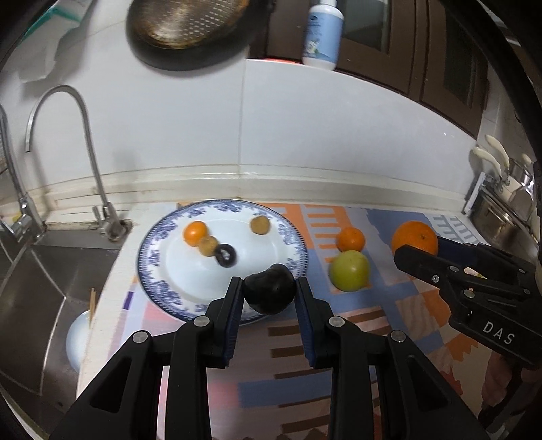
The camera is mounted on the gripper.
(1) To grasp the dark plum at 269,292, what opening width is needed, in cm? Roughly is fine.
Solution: 3 centimeters
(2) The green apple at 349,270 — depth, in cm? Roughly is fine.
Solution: 21 centimeters
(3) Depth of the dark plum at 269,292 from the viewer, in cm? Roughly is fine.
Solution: 11 centimeters
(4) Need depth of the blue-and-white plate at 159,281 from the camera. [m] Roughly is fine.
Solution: 0.21 meters
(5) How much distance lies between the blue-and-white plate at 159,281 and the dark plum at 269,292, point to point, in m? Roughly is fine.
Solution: 0.16 meters
